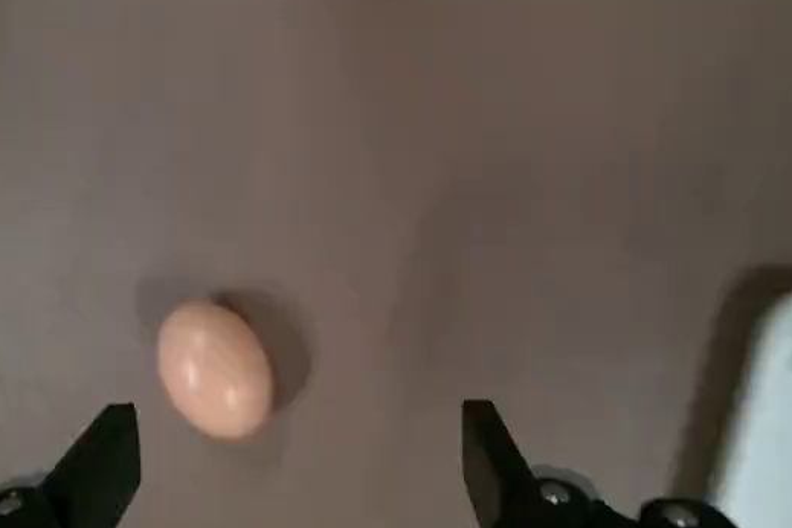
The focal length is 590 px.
Operator: What's the overall length of the loose egg?
Robot: 6.2 cm
Operator: How wide is the loose egg, so I know how far to open the claw?
Robot: 4.4 cm
Operator: Can you tell how far the loose egg is from the camera?
Robot: 23.5 cm
